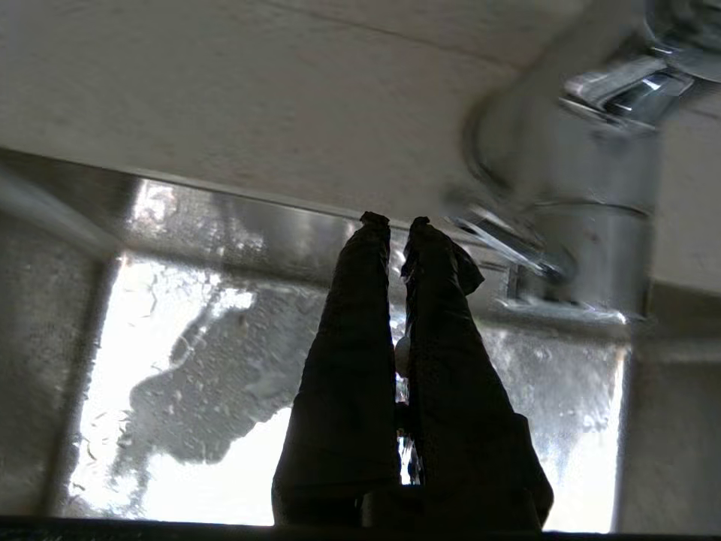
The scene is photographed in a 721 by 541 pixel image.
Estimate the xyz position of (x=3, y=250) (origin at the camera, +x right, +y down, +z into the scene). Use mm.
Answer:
(-192, -11, 260)

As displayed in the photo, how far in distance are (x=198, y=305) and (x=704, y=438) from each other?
0.395 meters

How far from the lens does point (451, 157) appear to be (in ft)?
0.744

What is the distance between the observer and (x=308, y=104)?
0.219 m

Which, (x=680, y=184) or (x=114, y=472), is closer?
(x=680, y=184)

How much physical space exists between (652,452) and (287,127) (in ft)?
1.284

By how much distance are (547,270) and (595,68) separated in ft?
0.193

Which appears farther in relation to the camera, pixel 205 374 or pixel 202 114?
pixel 205 374

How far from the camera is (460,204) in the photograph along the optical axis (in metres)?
0.225

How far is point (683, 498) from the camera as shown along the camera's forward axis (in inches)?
14.83

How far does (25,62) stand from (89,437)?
0.285 meters

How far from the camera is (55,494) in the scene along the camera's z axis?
0.363 metres

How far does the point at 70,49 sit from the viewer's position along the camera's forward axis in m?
0.206

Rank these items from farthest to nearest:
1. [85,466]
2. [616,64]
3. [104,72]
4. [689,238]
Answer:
1. [85,466]
2. [689,238]
3. [104,72]
4. [616,64]

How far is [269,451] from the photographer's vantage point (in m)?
0.399

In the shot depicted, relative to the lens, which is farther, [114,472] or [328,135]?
[114,472]

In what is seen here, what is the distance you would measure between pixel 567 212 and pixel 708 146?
148 millimetres

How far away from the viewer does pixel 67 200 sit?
277mm

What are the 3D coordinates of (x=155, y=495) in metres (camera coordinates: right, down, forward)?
(-0.160, 0.177, 0.380)

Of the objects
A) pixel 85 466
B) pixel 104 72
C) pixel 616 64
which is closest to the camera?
pixel 616 64

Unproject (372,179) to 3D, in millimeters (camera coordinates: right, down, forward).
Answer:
(5, -40, 221)

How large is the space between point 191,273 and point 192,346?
0.191ft

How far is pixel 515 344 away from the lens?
43.3 cm
